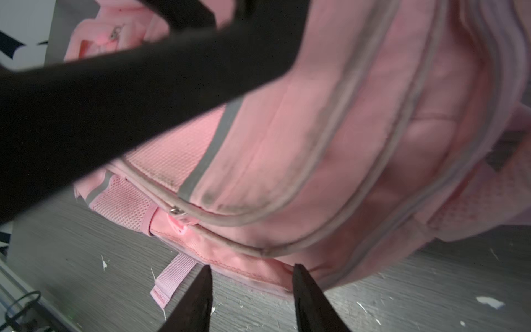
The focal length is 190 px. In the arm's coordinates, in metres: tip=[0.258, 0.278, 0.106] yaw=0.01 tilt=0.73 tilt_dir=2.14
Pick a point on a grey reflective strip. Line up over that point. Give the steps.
Grey reflective strip: at (209, 153)
Spot straight below the gripper: (294, 235)
Error right in the image ≈ -0.031 m
Error up in the image ≈ 0.060 m
Image right, in the arm's axes = (cos(yaw), sin(yaw)) = (cos(0.01), sin(0.01)) = (1.000, 0.010)
Image up, in the arm's axes = (-sin(yaw), cos(yaw)) = (-0.010, 1.000)
Move = error right × image right + error up × image up = -0.031 × (1.000, 0.010) + 0.060 × (-0.010, 1.000) = (-0.032, 0.060) m
New position = tip + move = (0.258, 0.278) + (-0.032, 0.060) = (0.226, 0.338) m
Length of the move = √((-0.032)² + 0.060²) = 0.068 m
Already lined up (within 0.02 m)? 0.068 ≥ 0.02, so no
